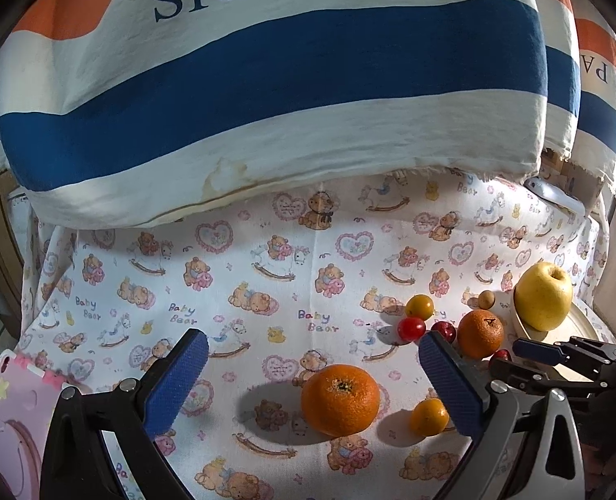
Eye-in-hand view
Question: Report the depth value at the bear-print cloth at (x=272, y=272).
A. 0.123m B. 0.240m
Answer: B. 0.240m

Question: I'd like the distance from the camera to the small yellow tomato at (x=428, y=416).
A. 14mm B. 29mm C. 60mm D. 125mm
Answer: D. 125mm

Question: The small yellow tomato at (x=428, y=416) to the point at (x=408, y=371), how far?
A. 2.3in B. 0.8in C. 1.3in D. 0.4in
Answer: A. 2.3in

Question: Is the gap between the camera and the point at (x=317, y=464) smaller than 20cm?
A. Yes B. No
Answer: A. Yes

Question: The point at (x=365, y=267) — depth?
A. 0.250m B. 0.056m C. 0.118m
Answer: A. 0.250m

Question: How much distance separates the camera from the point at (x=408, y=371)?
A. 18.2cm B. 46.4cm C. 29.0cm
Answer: A. 18.2cm

